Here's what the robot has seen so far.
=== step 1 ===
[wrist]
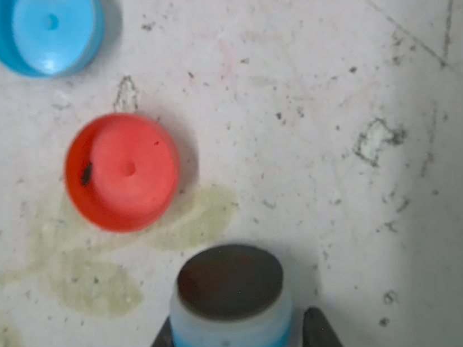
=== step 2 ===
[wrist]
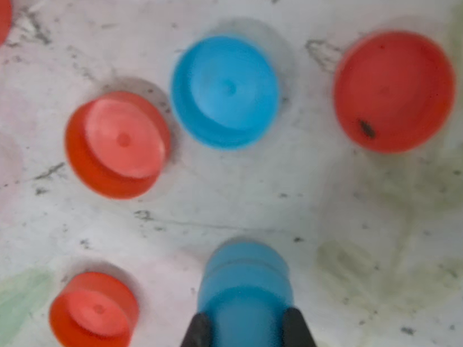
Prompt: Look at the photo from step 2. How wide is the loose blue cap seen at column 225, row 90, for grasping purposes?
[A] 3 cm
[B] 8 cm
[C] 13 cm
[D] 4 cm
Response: A

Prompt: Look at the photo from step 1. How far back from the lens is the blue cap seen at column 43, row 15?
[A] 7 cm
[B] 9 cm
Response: B

